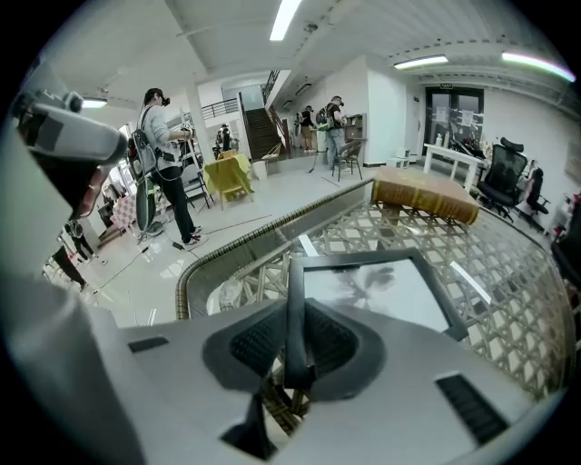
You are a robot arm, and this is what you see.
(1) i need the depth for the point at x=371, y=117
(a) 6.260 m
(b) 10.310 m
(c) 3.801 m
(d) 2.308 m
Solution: d
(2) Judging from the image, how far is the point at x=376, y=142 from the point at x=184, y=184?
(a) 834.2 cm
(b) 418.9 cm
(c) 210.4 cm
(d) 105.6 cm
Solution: b
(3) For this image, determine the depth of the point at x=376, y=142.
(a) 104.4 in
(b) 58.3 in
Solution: a
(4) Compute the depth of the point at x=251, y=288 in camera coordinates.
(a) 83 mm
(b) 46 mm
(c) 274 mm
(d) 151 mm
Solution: d
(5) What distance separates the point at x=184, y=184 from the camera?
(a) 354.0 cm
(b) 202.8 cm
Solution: b
